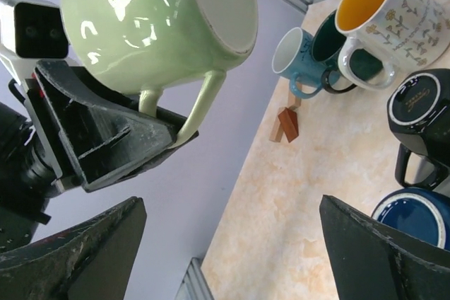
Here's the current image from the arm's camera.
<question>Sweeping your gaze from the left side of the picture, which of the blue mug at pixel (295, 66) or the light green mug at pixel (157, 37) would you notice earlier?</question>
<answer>the light green mug</answer>
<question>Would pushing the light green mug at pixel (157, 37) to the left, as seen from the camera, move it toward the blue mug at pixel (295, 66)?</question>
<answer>no</answer>
